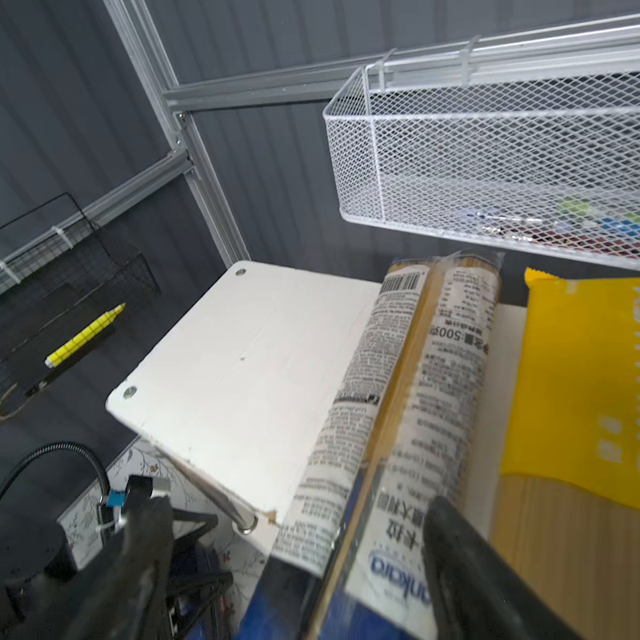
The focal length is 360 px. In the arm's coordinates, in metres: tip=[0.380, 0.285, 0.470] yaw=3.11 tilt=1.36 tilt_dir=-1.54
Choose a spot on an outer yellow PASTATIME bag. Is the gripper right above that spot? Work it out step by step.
Outer yellow PASTATIME bag: at (620, 529)
Where the gripper would land: (347, 607)
Gap right in the picture ≈ 0.109 m
Gap up in the picture ≈ 0.014 m
Picture right, in the arm's axes = (cos(yaw), sin(yaw)) = (cos(3.11), sin(3.11)) = (-1.000, 0.032)
Picture up, in the arm's axes = (-sin(yaw), cos(yaw)) = (-0.032, -1.000)
Move = gap right × picture right + gap up × picture up = 0.109 × (-1.000, 0.032) + 0.014 × (-0.032, -1.000) = (-0.109, -0.011) m
Target = tip + move = (0.380, 0.285) + (-0.109, -0.011) = (0.271, 0.274) m
Distance to move = √((-0.109)² + (-0.011)²) = 0.110 m
Lined up (within 0.02 m)? 0.110 ≥ 0.02, so no
